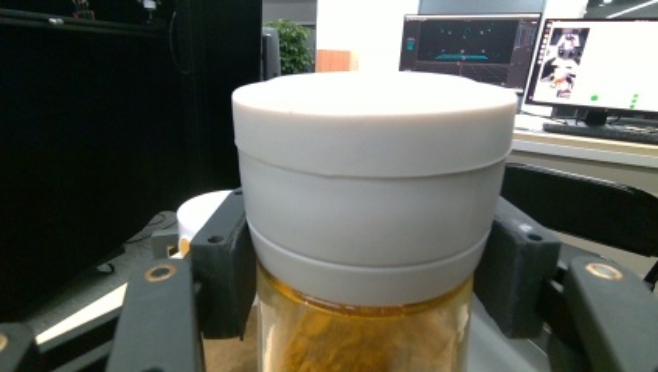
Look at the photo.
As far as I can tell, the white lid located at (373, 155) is 2.2 inches from the camera.
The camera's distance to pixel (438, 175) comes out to 2.3 inches.
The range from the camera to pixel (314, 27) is 160.1 inches.
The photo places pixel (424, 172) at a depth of 2.3 inches.
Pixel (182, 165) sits 64.4 inches from the camera.
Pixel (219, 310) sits 3.0 inches from the camera.
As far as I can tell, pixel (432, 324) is 2.9 inches from the camera.
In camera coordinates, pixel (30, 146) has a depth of 41.3 inches.
